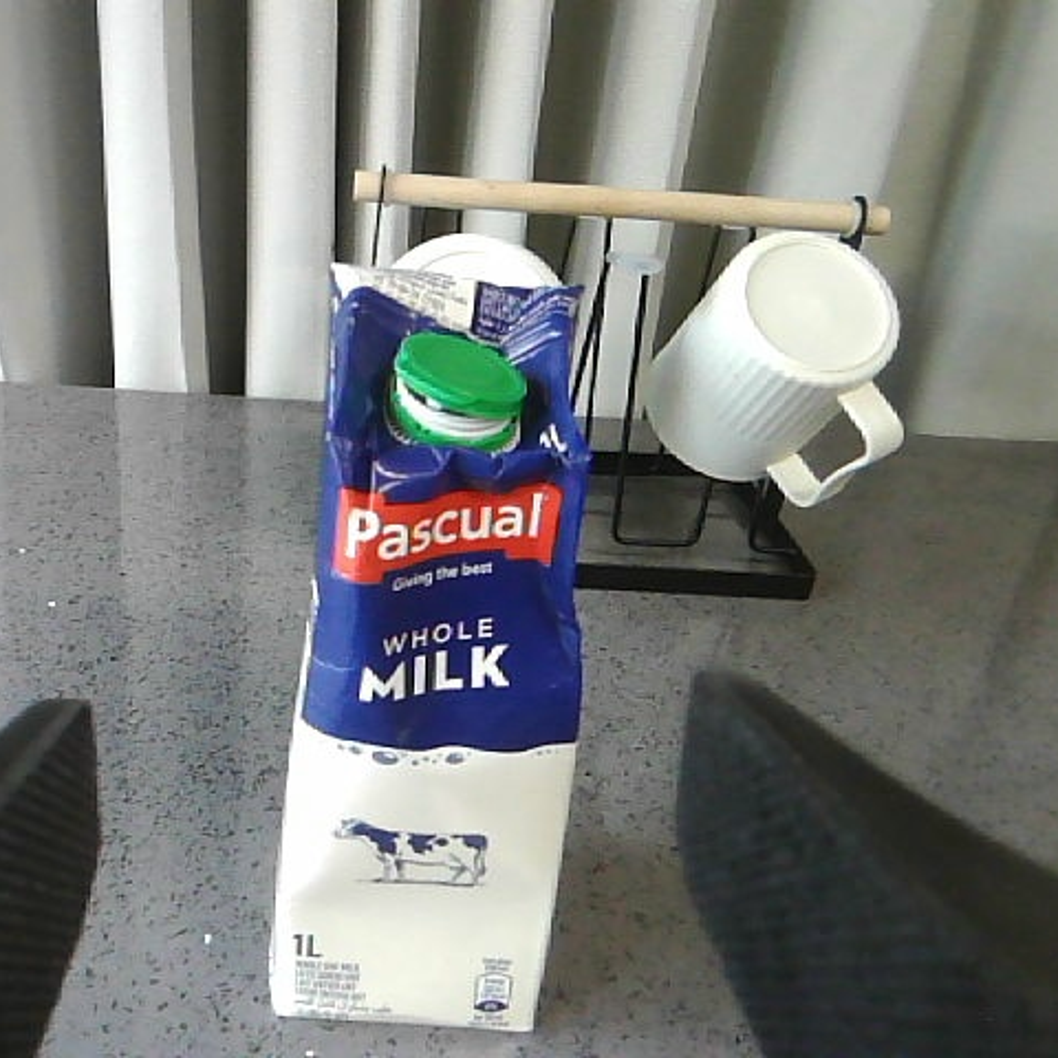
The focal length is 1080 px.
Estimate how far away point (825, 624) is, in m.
0.506
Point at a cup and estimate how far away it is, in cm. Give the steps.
Position in the image: (783, 342)
Opposite edges: (717, 477), (878, 272)
Size in the image = √((878 − 717)² + (477 − 272)²) = 261 px
Actual size ≈ 11.5 cm
Distance = focal length × actual size / size in the image = 1080 × 11.5 / 261 = 47.6 cm
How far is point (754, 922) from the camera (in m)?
0.093
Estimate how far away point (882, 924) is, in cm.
7.5
